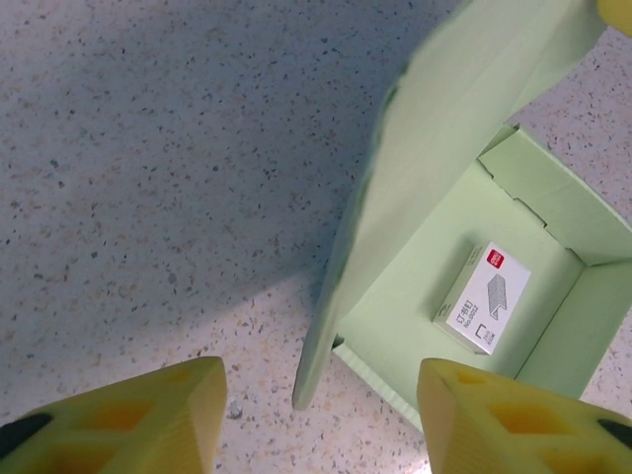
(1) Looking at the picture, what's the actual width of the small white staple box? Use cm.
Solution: Maybe 3.3 cm.
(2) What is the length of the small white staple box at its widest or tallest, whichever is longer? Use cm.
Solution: Somewhere around 5.5 cm.
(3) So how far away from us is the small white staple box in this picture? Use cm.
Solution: Approximately 20.1 cm.
